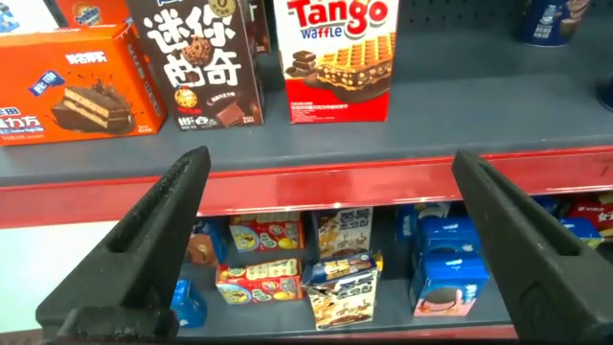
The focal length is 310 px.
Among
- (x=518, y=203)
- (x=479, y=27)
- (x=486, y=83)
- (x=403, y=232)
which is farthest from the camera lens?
(x=403, y=232)

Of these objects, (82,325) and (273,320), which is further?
(273,320)

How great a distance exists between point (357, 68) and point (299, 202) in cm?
13.1

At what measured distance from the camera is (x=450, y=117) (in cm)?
32.4

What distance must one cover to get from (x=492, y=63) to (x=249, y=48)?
320mm

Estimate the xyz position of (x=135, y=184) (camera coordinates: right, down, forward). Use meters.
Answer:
(-0.155, 0.007, 0.284)

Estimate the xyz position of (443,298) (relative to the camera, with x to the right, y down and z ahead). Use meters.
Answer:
(0.228, 0.204, 0.532)

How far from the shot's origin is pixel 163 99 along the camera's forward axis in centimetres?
30.4

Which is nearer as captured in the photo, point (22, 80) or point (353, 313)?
point (22, 80)

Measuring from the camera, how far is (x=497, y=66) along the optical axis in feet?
1.31

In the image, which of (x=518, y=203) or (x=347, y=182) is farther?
(x=347, y=182)

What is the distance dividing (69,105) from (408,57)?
15.63 inches

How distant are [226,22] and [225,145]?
0.11 meters

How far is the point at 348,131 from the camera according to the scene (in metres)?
0.31

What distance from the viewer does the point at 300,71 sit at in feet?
0.94

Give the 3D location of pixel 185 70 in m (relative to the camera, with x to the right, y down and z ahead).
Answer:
(-0.110, -0.095, 0.282)

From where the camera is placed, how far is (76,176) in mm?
293

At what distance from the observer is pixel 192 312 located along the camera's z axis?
0.55m

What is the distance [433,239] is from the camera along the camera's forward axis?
1.761 feet

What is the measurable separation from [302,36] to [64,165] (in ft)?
0.83

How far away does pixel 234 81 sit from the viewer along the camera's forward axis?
29.2cm

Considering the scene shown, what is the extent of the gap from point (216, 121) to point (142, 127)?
0.255 ft

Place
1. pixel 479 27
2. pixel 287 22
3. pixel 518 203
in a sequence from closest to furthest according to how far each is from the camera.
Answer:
1. pixel 518 203
2. pixel 287 22
3. pixel 479 27
